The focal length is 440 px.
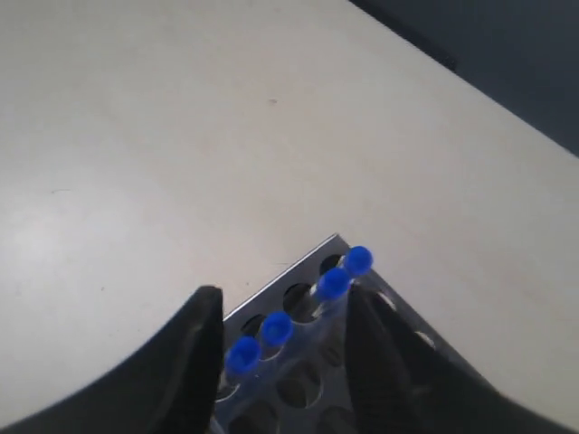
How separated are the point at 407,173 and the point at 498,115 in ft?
0.433

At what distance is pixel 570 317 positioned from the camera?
325mm

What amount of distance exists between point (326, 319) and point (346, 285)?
27mm

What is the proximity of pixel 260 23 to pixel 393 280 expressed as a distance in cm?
33.4

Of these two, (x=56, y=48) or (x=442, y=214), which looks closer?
(x=442, y=214)

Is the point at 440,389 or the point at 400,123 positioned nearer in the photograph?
the point at 440,389

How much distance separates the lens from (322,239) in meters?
0.345

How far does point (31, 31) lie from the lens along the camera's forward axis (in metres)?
0.464

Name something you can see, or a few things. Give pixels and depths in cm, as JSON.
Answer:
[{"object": "rack", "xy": [311, 261], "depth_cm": 22.8}, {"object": "tubes", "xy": [335, 284], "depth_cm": 19.3}]

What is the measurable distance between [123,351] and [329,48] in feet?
1.203

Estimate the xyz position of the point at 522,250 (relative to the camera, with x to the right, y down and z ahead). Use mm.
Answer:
(185, 41, 356)

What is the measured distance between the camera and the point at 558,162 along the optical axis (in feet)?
1.365

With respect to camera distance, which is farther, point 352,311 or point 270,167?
point 270,167

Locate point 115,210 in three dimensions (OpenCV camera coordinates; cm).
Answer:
(-13.3, 1.0, 34.4)

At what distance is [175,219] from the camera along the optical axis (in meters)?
0.344

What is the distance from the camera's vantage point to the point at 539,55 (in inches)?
26.54

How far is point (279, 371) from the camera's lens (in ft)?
0.653

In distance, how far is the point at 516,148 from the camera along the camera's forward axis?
422mm
